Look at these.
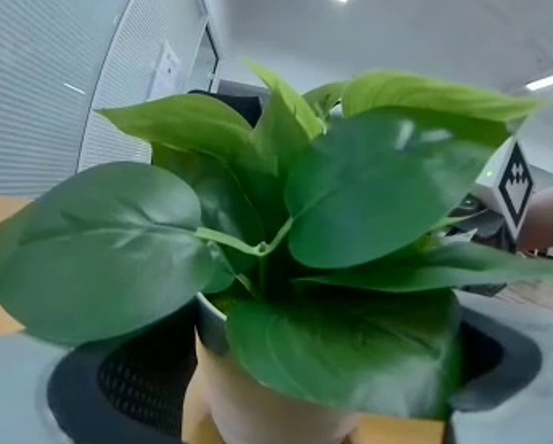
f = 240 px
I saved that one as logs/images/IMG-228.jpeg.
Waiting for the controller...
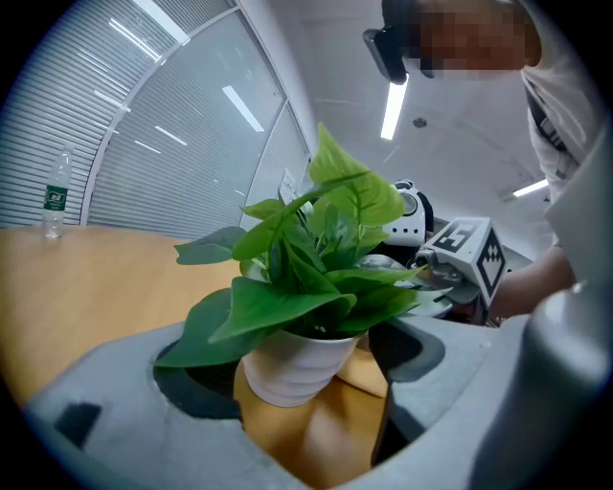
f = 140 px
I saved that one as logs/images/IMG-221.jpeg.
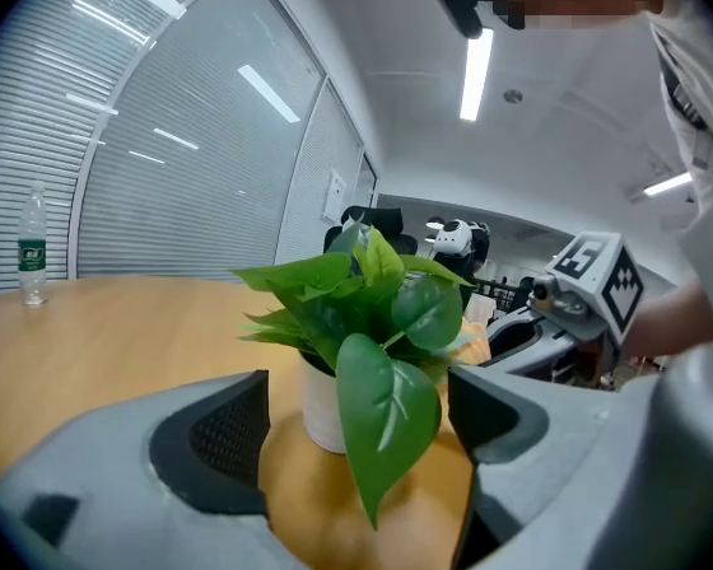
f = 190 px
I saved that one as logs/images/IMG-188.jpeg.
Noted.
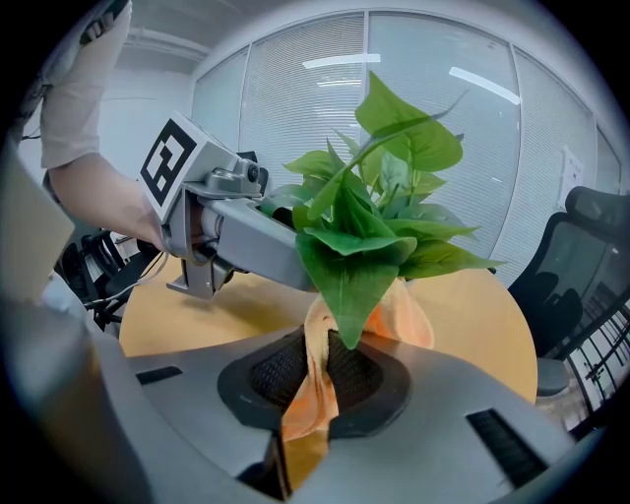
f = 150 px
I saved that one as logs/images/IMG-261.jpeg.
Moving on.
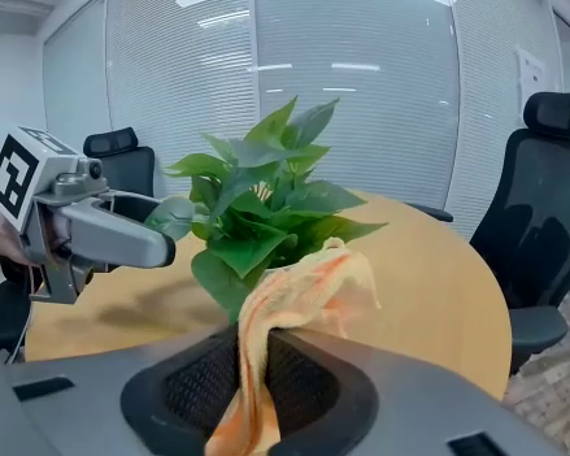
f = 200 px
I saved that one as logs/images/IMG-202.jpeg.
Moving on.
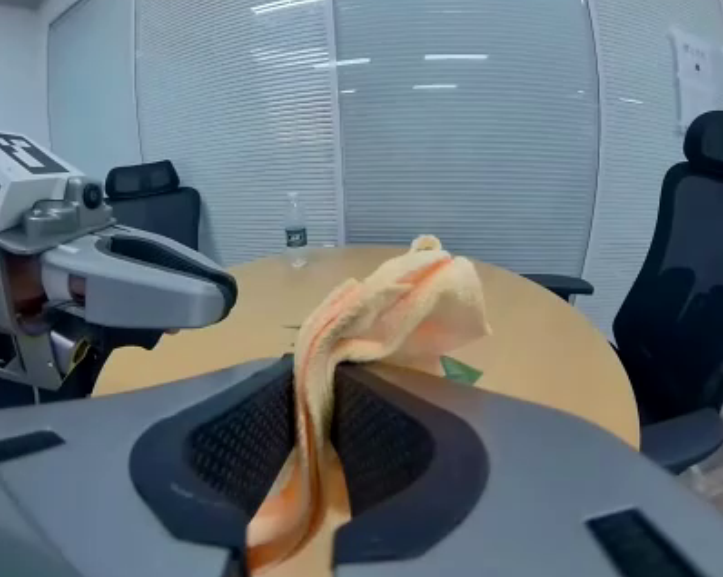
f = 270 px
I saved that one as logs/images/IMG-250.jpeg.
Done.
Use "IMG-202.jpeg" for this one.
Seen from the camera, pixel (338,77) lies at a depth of 0.83 m.
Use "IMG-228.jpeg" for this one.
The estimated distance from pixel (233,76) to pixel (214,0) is 1.13 m.
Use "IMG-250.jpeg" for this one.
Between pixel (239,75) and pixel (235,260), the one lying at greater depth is pixel (235,260).
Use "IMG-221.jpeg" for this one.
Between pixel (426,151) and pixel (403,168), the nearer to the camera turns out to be pixel (426,151).
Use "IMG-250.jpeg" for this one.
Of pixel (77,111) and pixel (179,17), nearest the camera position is pixel (179,17).
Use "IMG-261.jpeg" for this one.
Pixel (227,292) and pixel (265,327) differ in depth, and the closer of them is pixel (265,327).
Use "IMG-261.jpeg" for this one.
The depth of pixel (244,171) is 0.14 m.
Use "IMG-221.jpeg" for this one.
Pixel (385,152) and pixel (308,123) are 1.88 m apart.
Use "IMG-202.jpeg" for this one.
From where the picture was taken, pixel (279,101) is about 0.90 m away.
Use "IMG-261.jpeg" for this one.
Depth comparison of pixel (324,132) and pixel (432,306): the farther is pixel (324,132).
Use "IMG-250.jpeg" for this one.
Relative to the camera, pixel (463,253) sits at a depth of 1.15 m.
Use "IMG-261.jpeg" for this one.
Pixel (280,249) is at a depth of 0.09 m.
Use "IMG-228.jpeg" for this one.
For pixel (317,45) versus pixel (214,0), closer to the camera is pixel (214,0).
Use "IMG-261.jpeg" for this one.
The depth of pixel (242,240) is 0.09 m.
